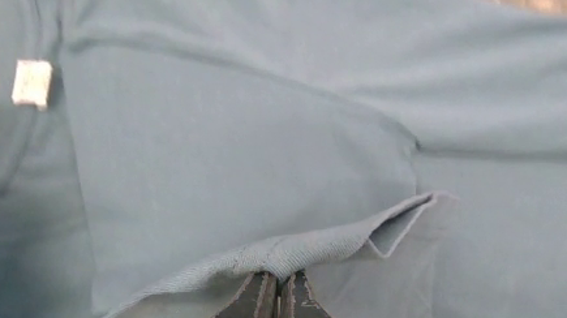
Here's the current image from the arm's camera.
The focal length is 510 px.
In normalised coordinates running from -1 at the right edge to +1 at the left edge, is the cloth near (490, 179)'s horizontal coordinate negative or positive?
negative

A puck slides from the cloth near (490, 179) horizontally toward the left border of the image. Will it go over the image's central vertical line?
yes

